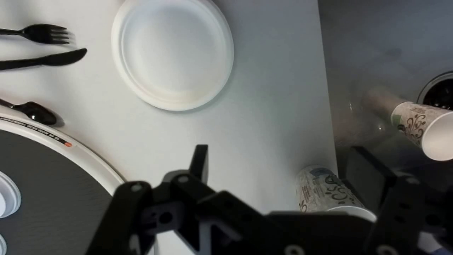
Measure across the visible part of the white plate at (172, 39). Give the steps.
Real size ≈ 15.3 cm
Opposite edges: (113, 55), (233, 55)
Size in pixels = 233 - 113 = 120 px
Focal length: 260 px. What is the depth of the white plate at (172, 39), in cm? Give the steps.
Depth = focal length * real size / size in pixels = 260 * 15.3 / 120 = 33.1 cm
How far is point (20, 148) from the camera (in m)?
0.381
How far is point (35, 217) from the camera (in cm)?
42.7
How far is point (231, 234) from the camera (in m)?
0.081
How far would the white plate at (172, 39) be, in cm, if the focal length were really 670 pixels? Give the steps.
Depth = focal length * real size / size in pixels = 670 * 15.3 / 120 = 85.4 cm
